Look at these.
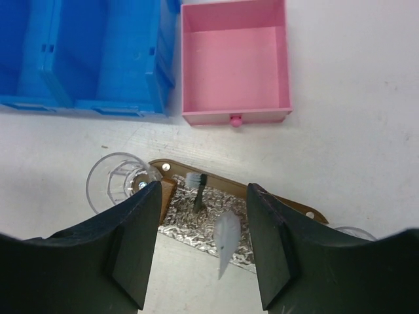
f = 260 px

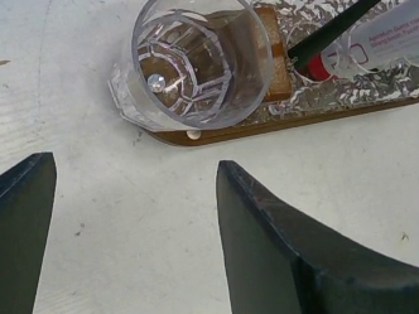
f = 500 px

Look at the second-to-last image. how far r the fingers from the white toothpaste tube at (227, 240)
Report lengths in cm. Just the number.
9.4
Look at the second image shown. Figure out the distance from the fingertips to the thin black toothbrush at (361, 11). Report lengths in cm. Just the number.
18.7
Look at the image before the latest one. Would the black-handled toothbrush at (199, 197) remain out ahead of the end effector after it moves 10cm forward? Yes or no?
no
